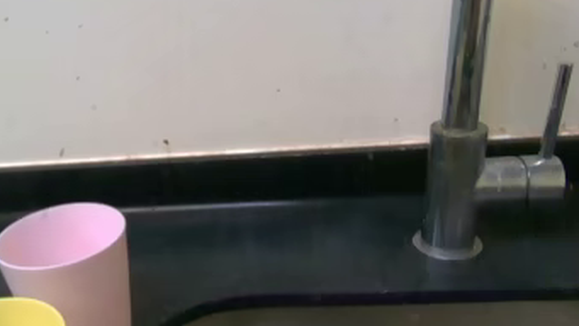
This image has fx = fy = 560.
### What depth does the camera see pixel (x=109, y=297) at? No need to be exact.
300 millimetres from the camera.

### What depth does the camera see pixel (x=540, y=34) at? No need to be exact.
480 millimetres from the camera.

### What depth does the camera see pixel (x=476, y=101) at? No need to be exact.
387 millimetres from the camera.

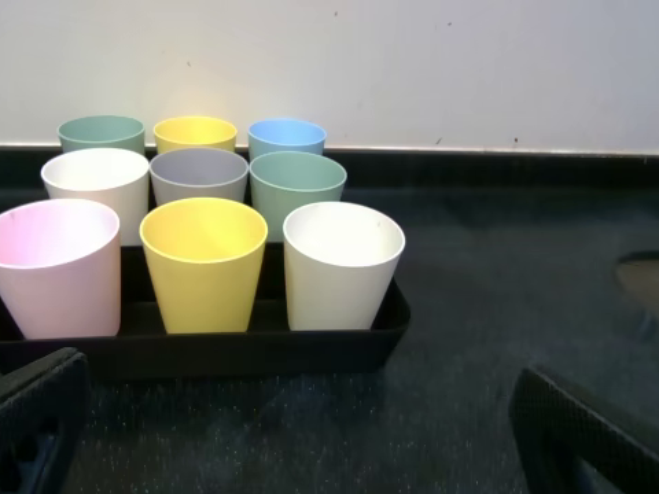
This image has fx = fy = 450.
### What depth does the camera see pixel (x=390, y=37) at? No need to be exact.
453 millimetres from the camera.

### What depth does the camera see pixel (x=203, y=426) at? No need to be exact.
245 millimetres from the camera.

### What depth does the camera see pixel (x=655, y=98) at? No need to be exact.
581 millimetres from the camera.

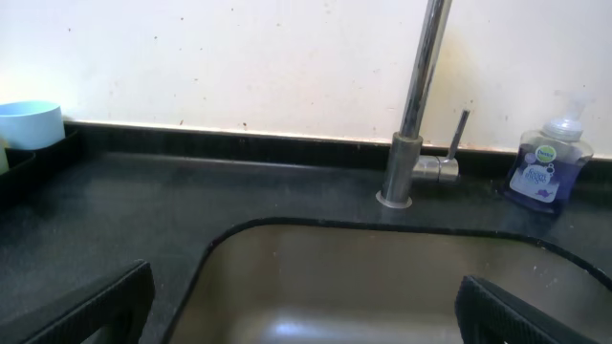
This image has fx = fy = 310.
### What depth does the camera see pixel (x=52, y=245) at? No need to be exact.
321 millimetres from the camera.

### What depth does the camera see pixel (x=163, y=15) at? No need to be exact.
415 millimetres from the camera.

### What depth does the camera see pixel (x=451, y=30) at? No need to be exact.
423 millimetres from the camera.

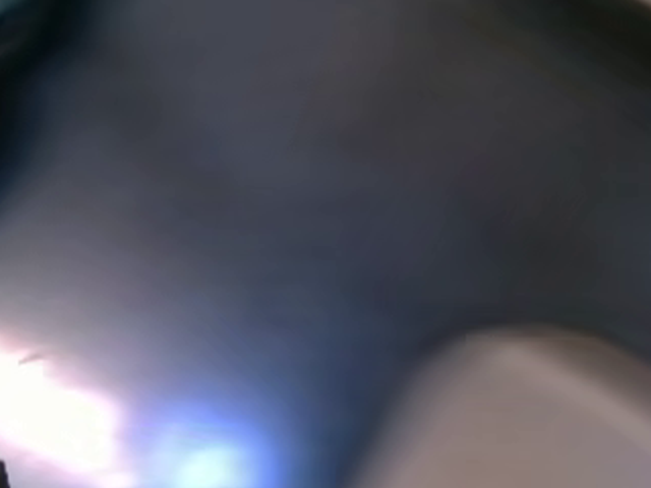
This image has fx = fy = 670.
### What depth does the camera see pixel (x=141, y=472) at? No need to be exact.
324 millimetres from the camera.

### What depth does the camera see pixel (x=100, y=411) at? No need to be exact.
324 millimetres from the camera.

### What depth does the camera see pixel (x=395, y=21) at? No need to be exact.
324 millimetres from the camera.

